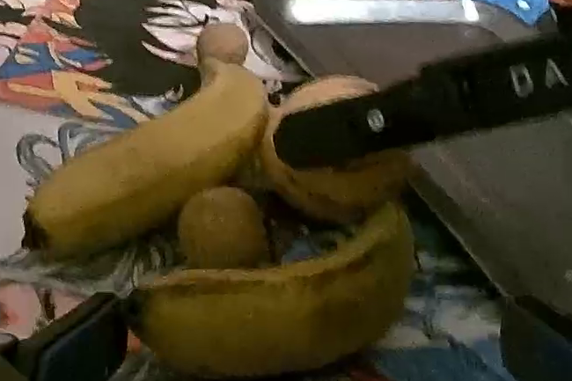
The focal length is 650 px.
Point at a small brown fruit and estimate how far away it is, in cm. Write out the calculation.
Pixel: (218, 225)
Edges: (178, 227), (265, 227)
Span in pixels = 265 − 178 = 87 px
True span ≈ 2.6 cm
Distance from the camera = focal length × true span / span in pixels = 650 × 2.6 / 87 = 19.4 cm
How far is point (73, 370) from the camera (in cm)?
11.0
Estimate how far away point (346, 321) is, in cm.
16.5
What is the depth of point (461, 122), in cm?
16.0
